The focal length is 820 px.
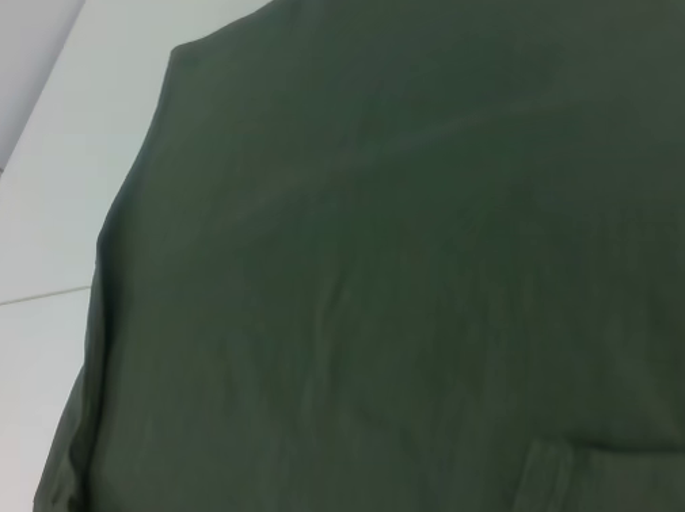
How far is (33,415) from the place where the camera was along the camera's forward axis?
587 mm

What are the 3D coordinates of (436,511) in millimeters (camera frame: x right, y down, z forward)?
(40, 109, 354)

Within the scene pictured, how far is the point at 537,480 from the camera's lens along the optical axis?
0.333 metres

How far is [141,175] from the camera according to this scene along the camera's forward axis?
2.199 feet

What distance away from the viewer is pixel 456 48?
1.658 feet

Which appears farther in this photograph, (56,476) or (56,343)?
(56,343)

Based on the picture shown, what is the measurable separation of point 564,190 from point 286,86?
0.271 meters

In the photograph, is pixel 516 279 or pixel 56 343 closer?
pixel 516 279

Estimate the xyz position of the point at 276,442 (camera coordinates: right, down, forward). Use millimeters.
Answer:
(-35, 97, 430)

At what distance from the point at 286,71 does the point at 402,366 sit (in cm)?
29.5

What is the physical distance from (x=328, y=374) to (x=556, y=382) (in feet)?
0.419

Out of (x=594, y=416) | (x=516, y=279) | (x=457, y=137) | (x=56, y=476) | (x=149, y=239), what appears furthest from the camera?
(x=149, y=239)

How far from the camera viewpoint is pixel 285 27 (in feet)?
2.127

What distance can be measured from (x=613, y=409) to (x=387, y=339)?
0.125 meters

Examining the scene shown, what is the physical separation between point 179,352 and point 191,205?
127 mm

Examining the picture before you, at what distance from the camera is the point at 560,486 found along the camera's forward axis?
326 millimetres

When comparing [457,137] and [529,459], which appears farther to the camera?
[457,137]

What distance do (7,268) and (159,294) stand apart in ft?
0.796

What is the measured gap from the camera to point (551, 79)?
44.2cm

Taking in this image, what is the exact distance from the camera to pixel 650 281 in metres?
0.347

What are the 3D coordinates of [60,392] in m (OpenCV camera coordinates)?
(-0.199, 0.096, 0.581)

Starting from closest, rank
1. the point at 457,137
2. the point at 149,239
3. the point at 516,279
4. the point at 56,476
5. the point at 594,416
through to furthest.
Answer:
the point at 594,416 < the point at 516,279 < the point at 457,137 < the point at 56,476 < the point at 149,239

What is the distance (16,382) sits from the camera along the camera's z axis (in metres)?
0.624
